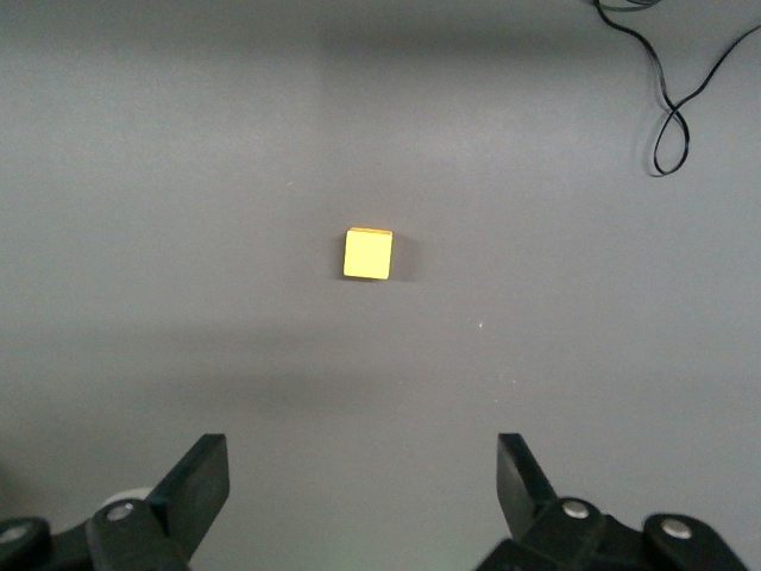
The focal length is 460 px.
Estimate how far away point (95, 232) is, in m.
0.56
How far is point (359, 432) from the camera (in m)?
0.60
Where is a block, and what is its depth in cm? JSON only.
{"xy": [369, 244], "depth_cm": 50.3}
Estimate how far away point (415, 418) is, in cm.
59.9
